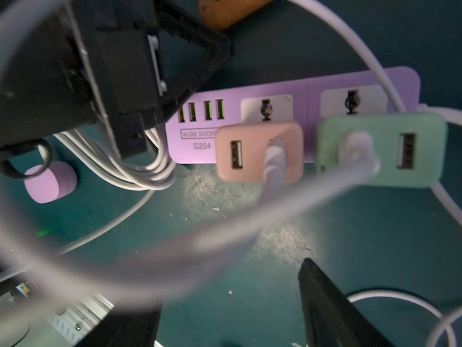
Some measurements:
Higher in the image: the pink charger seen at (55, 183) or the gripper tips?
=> The pink charger seen at (55, 183)
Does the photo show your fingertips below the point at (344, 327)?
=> No
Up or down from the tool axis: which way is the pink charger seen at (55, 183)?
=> Down
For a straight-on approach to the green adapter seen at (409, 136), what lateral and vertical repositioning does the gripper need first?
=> Right: 70 mm, up: 62 mm
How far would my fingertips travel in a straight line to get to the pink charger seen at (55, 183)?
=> Around 233 mm
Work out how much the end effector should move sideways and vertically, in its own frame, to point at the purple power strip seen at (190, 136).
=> Left: 30 mm, up: 37 mm
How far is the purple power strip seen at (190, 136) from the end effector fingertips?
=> Around 94 mm
